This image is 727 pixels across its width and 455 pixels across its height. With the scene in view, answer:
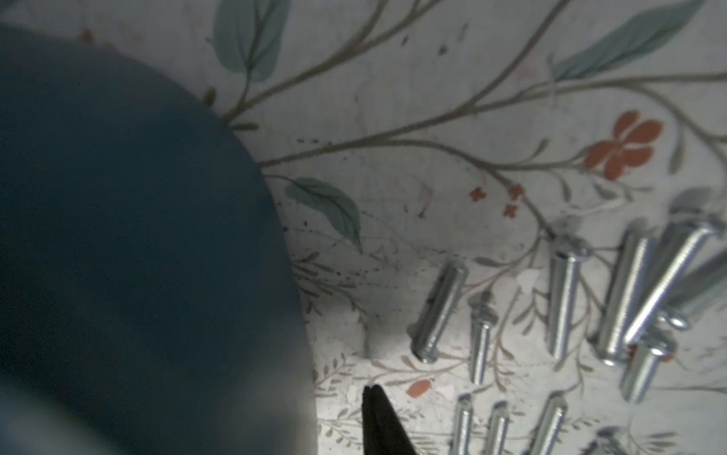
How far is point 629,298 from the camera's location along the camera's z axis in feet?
0.305

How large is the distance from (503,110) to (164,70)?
0.259 ft

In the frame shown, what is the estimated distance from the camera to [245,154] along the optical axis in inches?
2.80

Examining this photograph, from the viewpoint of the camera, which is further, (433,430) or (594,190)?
(433,430)

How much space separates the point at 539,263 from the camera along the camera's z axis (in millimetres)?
91

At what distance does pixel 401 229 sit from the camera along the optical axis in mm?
84

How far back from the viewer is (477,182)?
0.259 feet

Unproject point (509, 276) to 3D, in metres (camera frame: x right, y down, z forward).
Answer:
(0.045, 0.014, 0.093)

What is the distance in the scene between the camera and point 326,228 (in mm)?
82

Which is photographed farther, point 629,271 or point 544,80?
point 629,271

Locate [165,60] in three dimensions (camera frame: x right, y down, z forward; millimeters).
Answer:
(-44, -35, 62)

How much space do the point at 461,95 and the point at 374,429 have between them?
79 mm

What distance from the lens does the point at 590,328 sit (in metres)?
0.104

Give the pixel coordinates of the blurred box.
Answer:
(95,272)

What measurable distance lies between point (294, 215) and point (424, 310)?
51mm

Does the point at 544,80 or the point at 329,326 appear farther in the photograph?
the point at 329,326

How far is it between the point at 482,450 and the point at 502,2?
15.6 cm

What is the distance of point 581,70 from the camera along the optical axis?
0.069 meters
